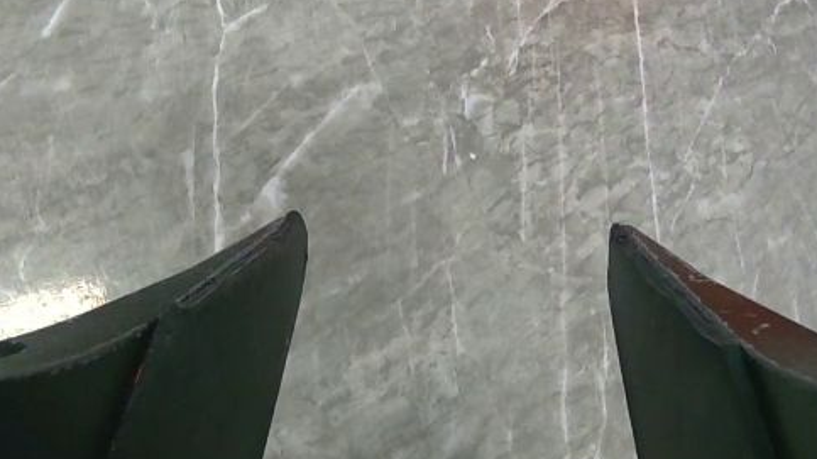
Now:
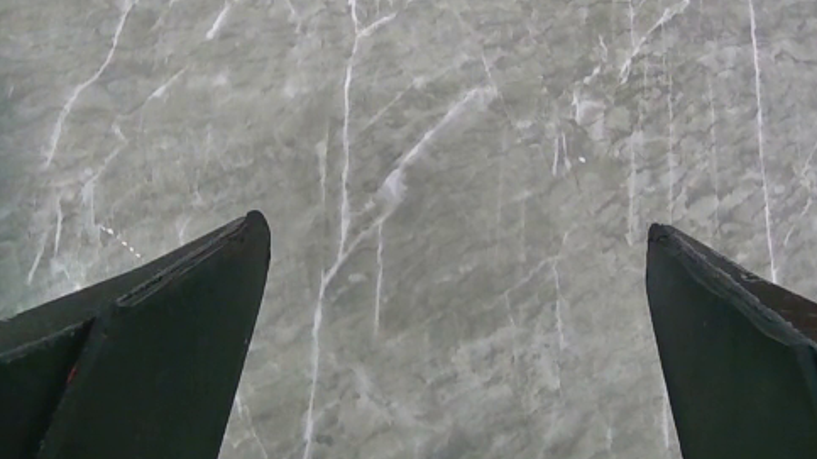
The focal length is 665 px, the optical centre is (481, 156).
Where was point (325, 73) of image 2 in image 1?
[189, 73]
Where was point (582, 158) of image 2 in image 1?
[473, 154]
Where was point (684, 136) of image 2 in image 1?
[573, 127]
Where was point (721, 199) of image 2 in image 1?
[610, 188]
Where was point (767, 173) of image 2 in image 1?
[653, 160]
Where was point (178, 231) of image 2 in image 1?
[17, 262]
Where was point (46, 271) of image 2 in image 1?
out of view
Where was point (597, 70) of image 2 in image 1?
[485, 61]
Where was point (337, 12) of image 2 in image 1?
[200, 4]
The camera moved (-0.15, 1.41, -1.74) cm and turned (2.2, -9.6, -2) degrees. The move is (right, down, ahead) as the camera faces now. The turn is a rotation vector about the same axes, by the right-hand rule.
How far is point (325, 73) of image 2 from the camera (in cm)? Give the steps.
In image 1: (189, 73)
Lens distortion: small
With the camera's turn undone = (189, 73) rotated by (-2.2, 9.6, 2) degrees = (317, 95)
Disparity in y = 95 - 73 = 22 px
Pixels from centre = 95 - 156 = -61 px
Depth = (focal length · move down - pixels from centre · move ahead) / disparity = (665 · 1.41 - (-61) · (-1.74)) / 22 = (937.65 - 106.14) / 22 = 831.51 / 22 = 37.8 cm
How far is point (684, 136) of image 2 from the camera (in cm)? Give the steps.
In image 1: (573, 127)
Lens distortion: small
With the camera's turn undone = (573, 127) rotated by (-2.2, 9.6, 2) degrees = (691, 157)
Disparity in y = 157 - 136 = 21 px
Pixels from centre = 157 - 156 = 1 px
Depth = (focal length · move down - pixels from centre · move ahead) / disparity = (665 · 1.41 - 1 · (-1.74)) / 21 = (937.65 - (-1.74)) / 21 = 939.39 / 21 = 44.7 cm
